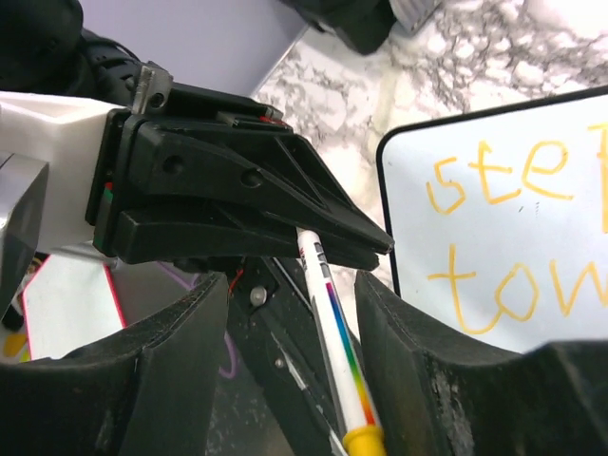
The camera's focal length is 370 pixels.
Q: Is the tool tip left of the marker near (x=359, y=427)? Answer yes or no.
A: yes
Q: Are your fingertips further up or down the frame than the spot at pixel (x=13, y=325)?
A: In the frame, the fingertips appear further up.
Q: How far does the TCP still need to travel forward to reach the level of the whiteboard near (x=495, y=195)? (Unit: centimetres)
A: About 11 cm along the axis.
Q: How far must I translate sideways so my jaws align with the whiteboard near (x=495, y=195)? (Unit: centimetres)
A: I'd say 15 cm to the right.
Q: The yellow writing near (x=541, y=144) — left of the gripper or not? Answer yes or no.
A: no
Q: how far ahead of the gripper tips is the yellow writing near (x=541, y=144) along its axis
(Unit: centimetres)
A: Close to 12 cm.
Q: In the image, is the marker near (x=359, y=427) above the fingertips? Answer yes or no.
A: No.
